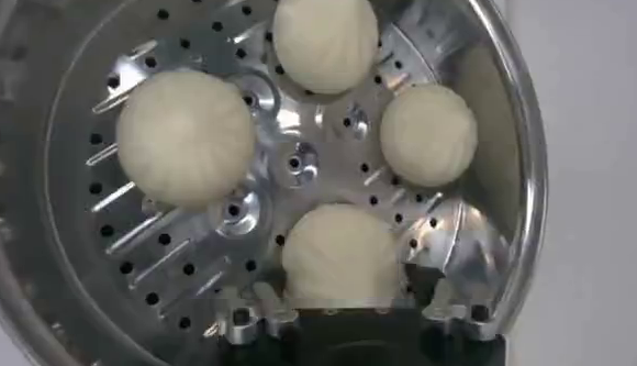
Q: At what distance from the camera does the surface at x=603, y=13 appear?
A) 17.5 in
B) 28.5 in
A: A
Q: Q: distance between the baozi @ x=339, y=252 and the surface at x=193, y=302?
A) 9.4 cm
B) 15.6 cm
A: A
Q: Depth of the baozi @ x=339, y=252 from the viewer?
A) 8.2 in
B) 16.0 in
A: A
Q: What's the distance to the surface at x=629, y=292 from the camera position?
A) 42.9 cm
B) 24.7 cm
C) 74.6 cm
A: A
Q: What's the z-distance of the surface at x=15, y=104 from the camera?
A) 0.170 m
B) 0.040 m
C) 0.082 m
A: A
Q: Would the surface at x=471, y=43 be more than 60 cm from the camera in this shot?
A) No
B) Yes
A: A
